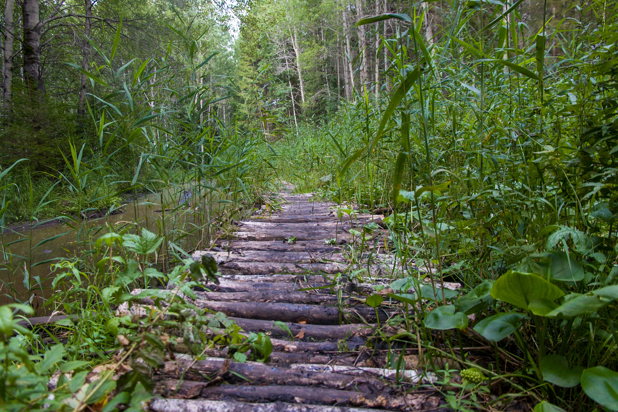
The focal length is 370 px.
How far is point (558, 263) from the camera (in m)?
1.198
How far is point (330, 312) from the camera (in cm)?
168.8
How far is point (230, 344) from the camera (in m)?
1.400
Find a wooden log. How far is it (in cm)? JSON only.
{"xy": [272, 375], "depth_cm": 128.9}
